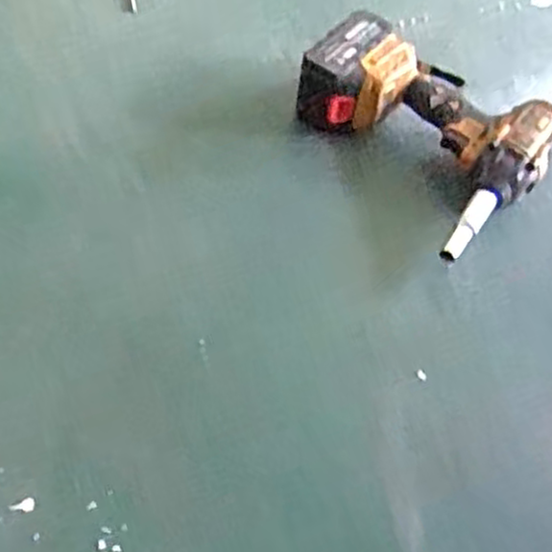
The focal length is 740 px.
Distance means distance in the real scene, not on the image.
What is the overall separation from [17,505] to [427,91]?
0.540m

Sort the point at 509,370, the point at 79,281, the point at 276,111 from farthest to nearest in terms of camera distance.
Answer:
1. the point at 276,111
2. the point at 79,281
3. the point at 509,370

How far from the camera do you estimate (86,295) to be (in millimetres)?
684

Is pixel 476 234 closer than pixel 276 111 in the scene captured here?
Yes

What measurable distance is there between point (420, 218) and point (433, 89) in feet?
0.467

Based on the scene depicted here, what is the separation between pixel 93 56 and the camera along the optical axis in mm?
868

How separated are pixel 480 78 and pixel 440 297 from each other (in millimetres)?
330

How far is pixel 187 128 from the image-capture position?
0.814 m

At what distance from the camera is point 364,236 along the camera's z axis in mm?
697

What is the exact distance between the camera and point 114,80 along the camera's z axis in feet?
2.784

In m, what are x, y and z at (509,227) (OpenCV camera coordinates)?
(0.215, -0.045, 0.700)

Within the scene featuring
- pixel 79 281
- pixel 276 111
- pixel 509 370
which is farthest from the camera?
pixel 276 111

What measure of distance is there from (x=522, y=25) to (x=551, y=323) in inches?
17.65

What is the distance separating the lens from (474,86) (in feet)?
2.802

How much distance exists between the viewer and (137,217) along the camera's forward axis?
0.750 meters

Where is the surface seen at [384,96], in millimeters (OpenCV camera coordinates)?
(105, -174, 740)

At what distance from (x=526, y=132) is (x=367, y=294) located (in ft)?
0.724

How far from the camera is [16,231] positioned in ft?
2.431

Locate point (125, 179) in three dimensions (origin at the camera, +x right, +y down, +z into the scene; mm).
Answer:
(-157, -101, 779)

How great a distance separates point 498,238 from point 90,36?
52.4cm

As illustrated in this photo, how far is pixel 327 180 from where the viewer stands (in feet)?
2.405

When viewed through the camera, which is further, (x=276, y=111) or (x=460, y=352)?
(x=276, y=111)

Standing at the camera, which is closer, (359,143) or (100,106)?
(359,143)
